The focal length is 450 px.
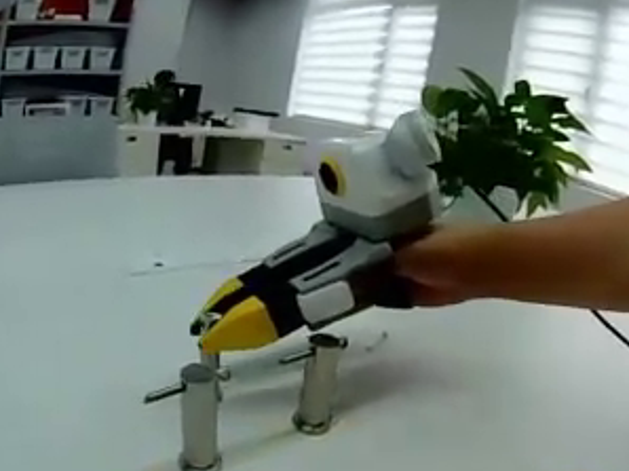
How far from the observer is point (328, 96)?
13.079 feet

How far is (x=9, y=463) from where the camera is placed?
187mm

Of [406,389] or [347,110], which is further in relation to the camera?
[347,110]

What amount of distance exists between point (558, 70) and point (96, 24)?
459.5cm

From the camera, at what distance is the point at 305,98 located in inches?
167.62

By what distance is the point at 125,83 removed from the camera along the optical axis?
4738mm

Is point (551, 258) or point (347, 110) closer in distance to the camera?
point (551, 258)

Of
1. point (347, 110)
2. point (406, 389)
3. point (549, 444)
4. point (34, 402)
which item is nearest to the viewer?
point (34, 402)

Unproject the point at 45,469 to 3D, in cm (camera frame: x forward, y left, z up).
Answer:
(19.1, 15.4, -12.4)

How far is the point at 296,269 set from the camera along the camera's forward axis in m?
0.310

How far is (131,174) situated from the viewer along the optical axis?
274.8cm

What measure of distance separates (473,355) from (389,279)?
7.08 inches

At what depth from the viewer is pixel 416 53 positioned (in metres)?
3.142

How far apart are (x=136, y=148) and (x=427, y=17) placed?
2.290 meters

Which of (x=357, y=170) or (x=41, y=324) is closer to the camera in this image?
(x=357, y=170)

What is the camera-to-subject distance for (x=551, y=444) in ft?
0.898

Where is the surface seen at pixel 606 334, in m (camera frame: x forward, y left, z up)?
(0.505, -0.400, -0.125)

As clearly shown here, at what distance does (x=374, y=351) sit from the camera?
38.6 centimetres

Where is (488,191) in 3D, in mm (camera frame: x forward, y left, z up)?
(812, -332, 92)

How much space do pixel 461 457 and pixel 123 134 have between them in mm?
2882

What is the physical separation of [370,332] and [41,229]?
1.663ft

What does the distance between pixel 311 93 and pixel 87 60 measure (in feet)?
8.570

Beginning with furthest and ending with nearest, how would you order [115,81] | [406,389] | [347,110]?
[115,81] > [347,110] > [406,389]
